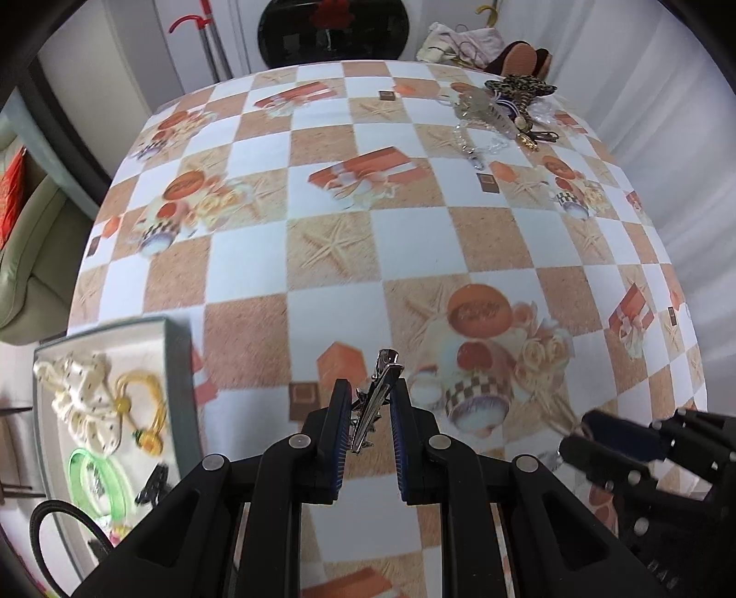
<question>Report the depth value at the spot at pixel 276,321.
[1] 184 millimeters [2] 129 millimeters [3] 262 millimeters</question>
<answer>1</answer>
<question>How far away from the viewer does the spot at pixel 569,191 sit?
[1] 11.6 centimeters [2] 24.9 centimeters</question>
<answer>2</answer>
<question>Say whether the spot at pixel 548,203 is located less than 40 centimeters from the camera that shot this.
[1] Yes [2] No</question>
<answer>1</answer>
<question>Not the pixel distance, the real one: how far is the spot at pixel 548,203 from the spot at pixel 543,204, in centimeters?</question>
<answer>1.0 centimeters</answer>
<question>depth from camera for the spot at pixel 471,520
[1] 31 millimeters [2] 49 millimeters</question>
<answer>2</answer>
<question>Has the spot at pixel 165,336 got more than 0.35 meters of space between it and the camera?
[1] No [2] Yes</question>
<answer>1</answer>
